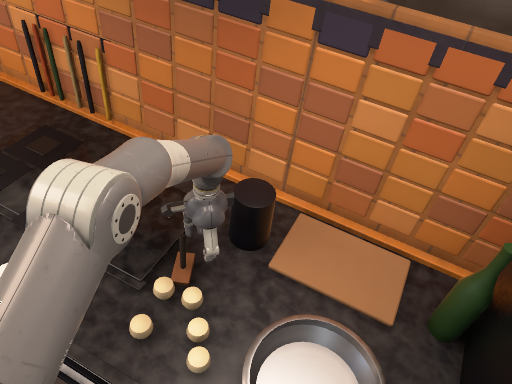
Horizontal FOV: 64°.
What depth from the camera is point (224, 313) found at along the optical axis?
1042 mm

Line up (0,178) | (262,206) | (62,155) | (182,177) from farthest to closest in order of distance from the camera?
(62,155), (0,178), (262,206), (182,177)

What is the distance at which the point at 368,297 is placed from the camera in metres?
1.101

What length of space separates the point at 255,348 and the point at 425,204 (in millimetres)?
605

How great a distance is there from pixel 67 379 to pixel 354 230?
1.149 m

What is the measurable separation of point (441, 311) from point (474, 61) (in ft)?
1.928

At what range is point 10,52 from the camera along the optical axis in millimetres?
1582

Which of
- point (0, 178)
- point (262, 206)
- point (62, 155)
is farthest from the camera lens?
point (62, 155)

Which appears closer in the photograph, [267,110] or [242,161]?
[267,110]

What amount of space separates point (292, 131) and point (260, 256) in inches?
14.67

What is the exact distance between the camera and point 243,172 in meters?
1.390

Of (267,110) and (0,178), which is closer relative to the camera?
(267,110)

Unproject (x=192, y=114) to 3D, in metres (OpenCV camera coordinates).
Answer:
(-0.206, -0.251, 1.332)

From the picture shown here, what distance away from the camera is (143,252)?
1129 mm

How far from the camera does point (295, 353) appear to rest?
3.195 ft

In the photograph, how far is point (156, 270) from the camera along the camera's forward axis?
3.646ft

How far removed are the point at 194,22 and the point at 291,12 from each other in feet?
0.955

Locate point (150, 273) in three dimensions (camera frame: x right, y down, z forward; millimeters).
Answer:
(-283, 219, 1102)

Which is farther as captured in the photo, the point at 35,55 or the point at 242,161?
the point at 35,55

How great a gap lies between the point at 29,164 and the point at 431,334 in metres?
1.297

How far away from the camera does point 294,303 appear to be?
108.4 centimetres

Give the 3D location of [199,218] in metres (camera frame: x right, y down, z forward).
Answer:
(-0.125, 0.059, 0.911)

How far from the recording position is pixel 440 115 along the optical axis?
3.166 ft
